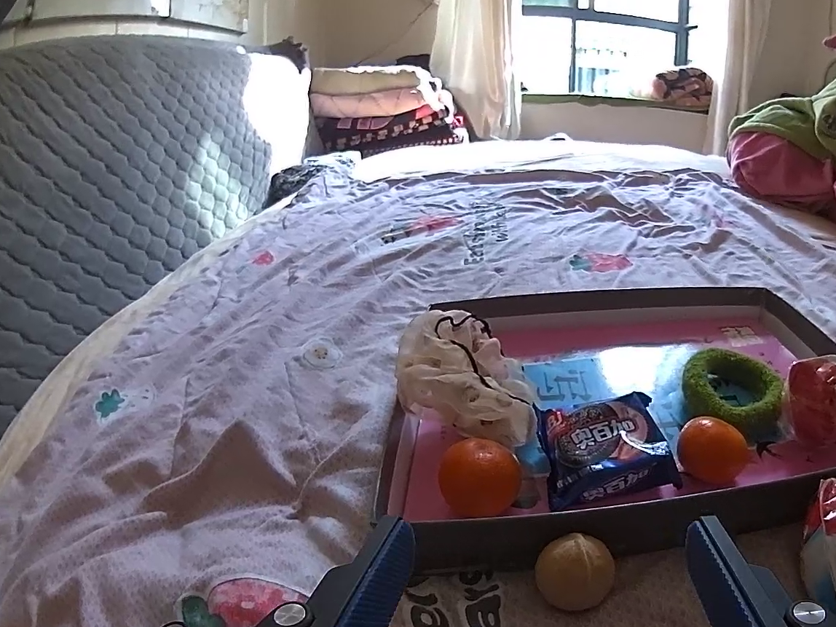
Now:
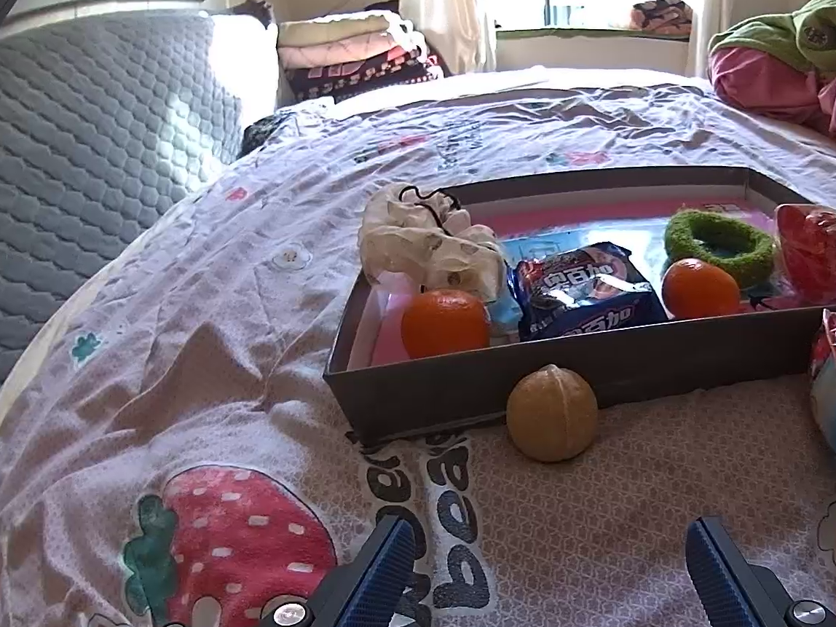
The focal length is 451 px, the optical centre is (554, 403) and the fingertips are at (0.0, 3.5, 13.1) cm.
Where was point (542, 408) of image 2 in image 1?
[569, 575]
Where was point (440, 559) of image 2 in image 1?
out of view
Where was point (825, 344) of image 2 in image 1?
[817, 515]
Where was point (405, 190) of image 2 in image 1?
[440, 321]
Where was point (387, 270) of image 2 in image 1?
[421, 404]
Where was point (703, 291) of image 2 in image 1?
[714, 455]
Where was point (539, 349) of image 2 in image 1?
[567, 519]
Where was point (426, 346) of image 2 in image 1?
[465, 505]
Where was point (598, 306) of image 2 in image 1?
[620, 468]
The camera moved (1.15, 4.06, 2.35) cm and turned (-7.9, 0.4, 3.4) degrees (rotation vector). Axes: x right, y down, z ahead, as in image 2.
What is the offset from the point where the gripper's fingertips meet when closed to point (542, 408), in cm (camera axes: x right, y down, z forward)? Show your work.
In image 1: (569, 575)
Lens distortion: too large to triangulate
Estimated depth ≈ 15.0 cm
Right of the camera = (x − centre x) × depth / focal length = (542 − 554) × 15.0 / 451 = -0.4 cm
Down from the camera = (y − centre y) × depth / focal length = (408 − 403) × 15.0 / 451 = 0.2 cm
From the fingertips = (right, down, depth) − fingertips = (-0.4, 0.2, 15.0) − (0.0, 3.5, 13.1) = (-0.4, -3.3, 1.9) cm
Would the fingertips close on that exact spot? no
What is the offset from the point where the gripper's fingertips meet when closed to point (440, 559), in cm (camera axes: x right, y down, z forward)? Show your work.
In image 1: out of view, so can't triangulate
Estimated depth ≈ 12.6 cm
Right of the camera ≈ -3.4 cm
Down from the camera ≈ 4.7 cm
From the fingertips = (right, down, depth) − fingertips = (-3.4, 4.7, 12.6) − (0.0, 3.5, 13.1) = (-3.4, 1.2, -0.5) cm
Would the fingertips close on that exact spot? maybe
